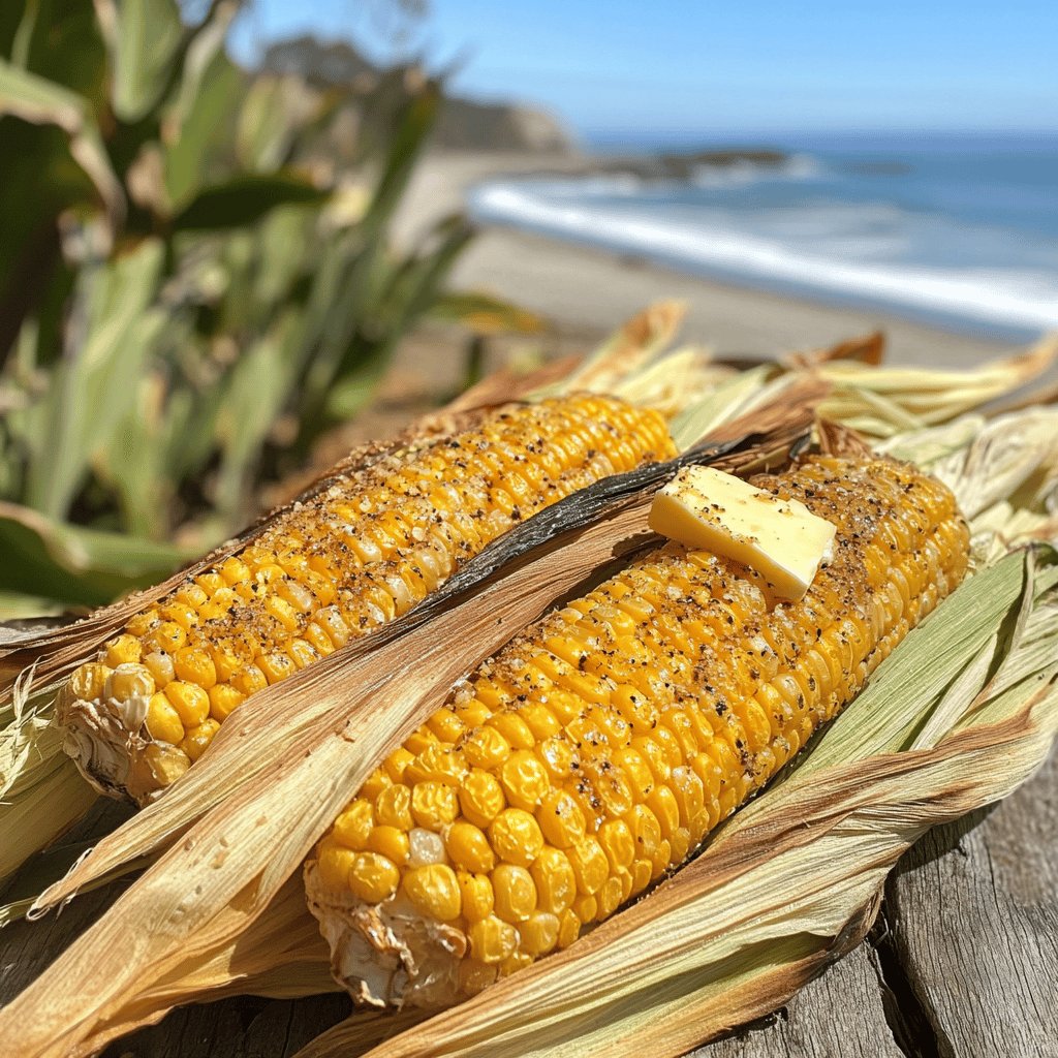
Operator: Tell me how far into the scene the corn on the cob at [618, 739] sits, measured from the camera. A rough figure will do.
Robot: 26 cm
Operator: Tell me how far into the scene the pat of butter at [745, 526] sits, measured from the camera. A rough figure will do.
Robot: 29 cm
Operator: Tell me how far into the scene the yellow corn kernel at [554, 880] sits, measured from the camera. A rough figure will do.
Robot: 24 cm
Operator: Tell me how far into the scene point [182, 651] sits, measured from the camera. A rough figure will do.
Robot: 27 cm
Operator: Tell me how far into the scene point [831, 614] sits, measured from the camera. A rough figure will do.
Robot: 29 cm
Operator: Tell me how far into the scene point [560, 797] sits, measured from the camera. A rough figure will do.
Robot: 25 cm
